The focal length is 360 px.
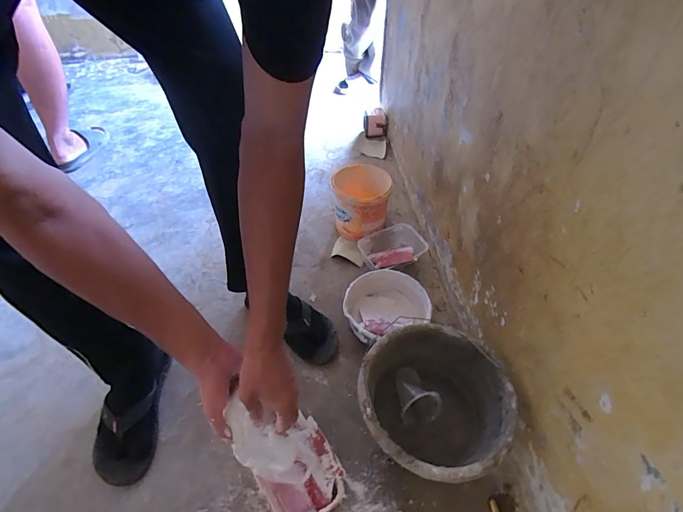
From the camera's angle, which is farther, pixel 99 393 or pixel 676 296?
pixel 99 393

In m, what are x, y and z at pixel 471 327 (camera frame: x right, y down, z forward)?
(0.286, 0.158, 0.787)

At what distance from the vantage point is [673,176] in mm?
324

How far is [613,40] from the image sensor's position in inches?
14.77

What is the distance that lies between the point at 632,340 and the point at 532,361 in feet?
0.68

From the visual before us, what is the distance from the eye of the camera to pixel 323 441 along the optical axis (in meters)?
0.60

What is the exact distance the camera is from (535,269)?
1.785ft

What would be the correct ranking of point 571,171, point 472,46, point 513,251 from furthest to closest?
1. point 472,46
2. point 513,251
3. point 571,171

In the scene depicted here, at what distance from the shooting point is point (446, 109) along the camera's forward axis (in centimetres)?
81.7

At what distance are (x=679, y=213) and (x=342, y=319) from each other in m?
0.64

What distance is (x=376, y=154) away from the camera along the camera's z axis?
1373mm

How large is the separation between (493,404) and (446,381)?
0.12 meters

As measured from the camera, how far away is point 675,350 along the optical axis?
33.8 centimetres

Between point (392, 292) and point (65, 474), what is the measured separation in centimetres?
74.1

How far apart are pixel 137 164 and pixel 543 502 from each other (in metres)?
1.49

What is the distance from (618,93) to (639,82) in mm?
23

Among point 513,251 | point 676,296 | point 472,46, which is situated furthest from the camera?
point 472,46

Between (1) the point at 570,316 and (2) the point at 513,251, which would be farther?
(2) the point at 513,251

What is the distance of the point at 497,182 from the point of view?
63.1cm

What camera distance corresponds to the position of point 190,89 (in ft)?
2.00

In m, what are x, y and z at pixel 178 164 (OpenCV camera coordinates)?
(-0.597, -0.334, 1.318)

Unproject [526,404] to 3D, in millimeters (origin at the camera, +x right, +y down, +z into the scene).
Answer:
(312, 252, 608)
